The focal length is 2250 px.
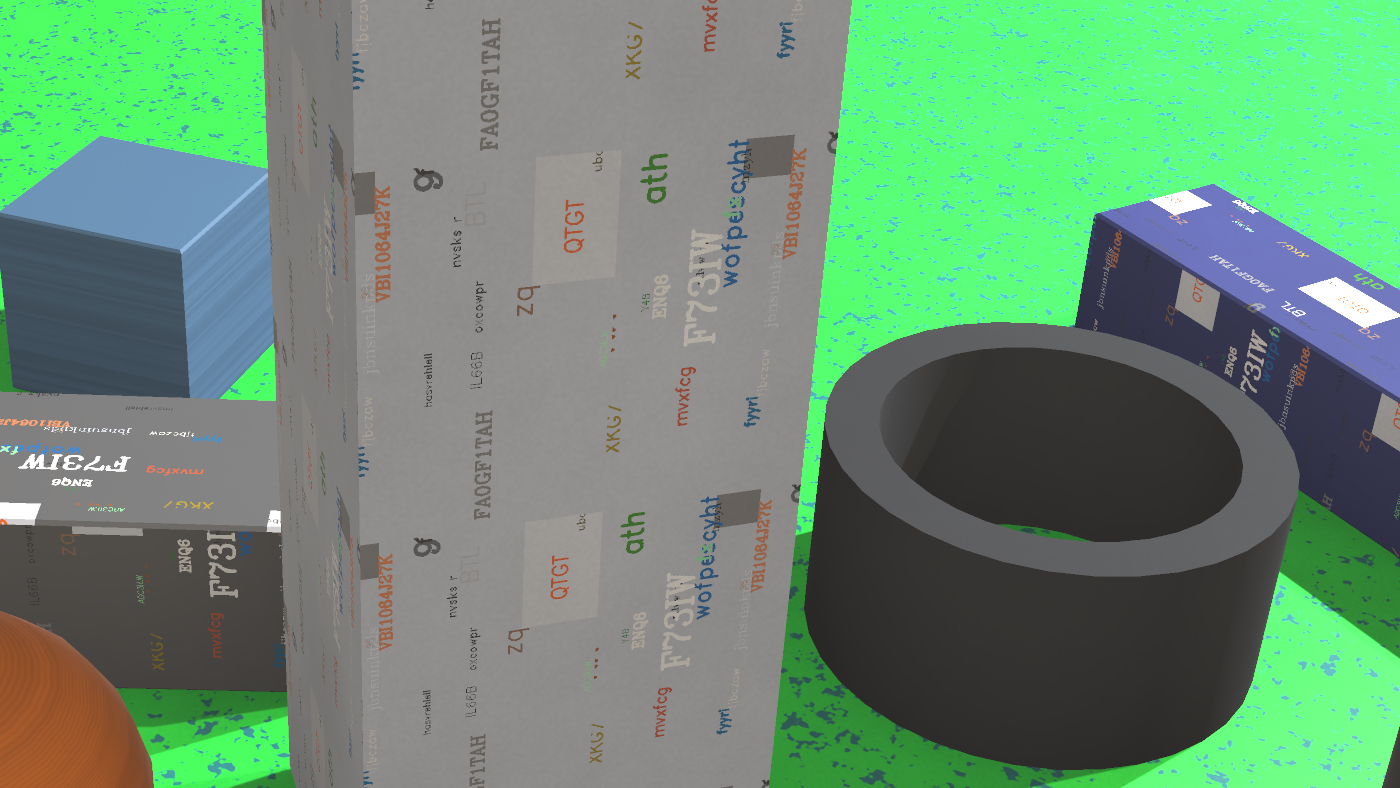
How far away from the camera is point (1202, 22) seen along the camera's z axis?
81.8 cm

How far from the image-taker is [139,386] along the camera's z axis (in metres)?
0.54

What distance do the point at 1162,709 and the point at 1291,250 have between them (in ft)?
0.56

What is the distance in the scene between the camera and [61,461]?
1.480 ft

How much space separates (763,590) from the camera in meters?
0.36

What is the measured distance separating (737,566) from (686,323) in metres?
0.05

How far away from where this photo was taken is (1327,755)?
46.2 centimetres

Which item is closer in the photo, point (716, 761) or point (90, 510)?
point (716, 761)

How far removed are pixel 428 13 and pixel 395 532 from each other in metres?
0.08

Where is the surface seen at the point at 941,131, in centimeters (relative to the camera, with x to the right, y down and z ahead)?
(7.7, -8.4, 71.9)

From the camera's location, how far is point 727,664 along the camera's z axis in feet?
1.20

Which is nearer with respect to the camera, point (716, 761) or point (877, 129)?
point (716, 761)

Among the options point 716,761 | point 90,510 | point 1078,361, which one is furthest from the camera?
point 1078,361

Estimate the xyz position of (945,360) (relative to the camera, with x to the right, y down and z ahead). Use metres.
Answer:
(0.054, -0.007, 0.497)

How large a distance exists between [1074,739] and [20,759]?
0.684 feet

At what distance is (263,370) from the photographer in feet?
1.85

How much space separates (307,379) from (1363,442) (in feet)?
0.91

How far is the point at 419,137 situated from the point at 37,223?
0.25m

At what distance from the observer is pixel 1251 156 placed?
71.8cm

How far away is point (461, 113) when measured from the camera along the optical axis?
29.9 centimetres

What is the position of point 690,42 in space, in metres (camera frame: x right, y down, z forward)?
(-0.001, -0.048, 0.305)

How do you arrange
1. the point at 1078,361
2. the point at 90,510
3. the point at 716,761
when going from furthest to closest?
1. the point at 1078,361
2. the point at 90,510
3. the point at 716,761
